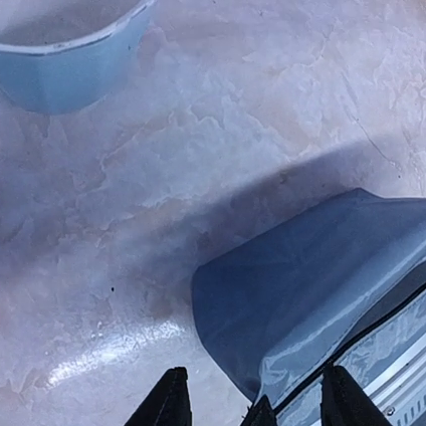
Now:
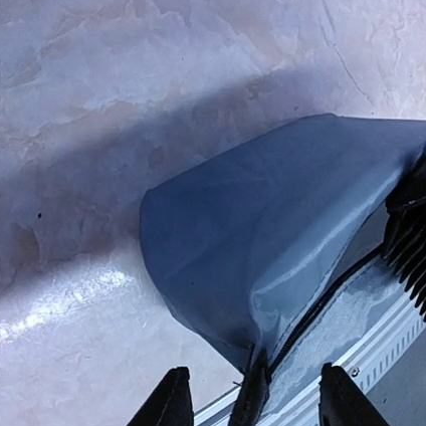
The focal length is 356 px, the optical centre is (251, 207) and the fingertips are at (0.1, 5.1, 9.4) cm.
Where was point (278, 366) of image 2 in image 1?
[284, 408]
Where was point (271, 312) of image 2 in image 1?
[280, 371]
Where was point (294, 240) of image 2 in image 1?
[300, 322]
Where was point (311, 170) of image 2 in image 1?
[328, 255]
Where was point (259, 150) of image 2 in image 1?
[289, 233]
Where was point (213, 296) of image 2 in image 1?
[238, 357]
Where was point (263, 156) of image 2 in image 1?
[292, 239]
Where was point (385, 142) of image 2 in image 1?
[393, 230]
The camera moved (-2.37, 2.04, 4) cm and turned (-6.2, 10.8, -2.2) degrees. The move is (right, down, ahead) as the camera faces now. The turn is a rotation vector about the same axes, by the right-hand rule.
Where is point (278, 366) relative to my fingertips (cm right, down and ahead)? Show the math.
Match in image 1: (284, 408)
Lens distortion: significant, but it mostly cancels in the depth
With the camera's turn undone = (284, 408) rotated by (6.2, -10.8, 2.2) degrees = (210, 360)
Shift in x = 210 - 278 = -68 px
Pixels from centre = 210 - 251 = -41 px
Depth = (focal length * move right - pixels from centre * move ahead) / shift = (356 * (-2.37) - (-41) * 4) / (-68) = (-843.72 - (-164)) / (-68) = -679.72 / (-68) = 10.0 cm
Right of the camera ≈ 0.8 cm
Down from the camera ≈ 4.8 cm
From the fingertips = (right, down, depth) - fingertips = (0.8, 4.8, 10.0) - (0.1, 5.1, 9.4) = (0.7, -0.3, 0.6) cm
Would the fingertips close on that exact spot? maybe
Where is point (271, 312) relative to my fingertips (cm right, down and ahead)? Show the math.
Match in image 1: (280, 371)
Lens distortion: significant, but it mostly cancels in the depth
With the camera's turn undone = (280, 371) rotated by (6.2, -10.8, 2.2) degrees = (207, 326)
Shift in x = 207 - 271 = -64 px
Pixels from centre = 207 - 251 = -44 px
Depth = (focal length * move right - pixels from centre * move ahead) / shift = (356 * (-2.37) - (-44) * 4) / (-64) = (-843.72 - (-176)) / (-64) = -667.72 / (-64) = 10.4 cm
Right of the camera = (x - centre x) * depth / focal length = (271 - 251) * 10.4 / 356 = 0.6 cm
Down from the camera = (y - centre y) * depth / focal length = (312 - 207) * 10.4 / 356 = 3.1 cm
From the fingertips = (right, down, depth) - fingertips = (0.6, 3.1, 10.4) - (0.1, 5.1, 9.4) = (0.5, -2.0, 1.0) cm
Would the fingertips close on that exact spot? no
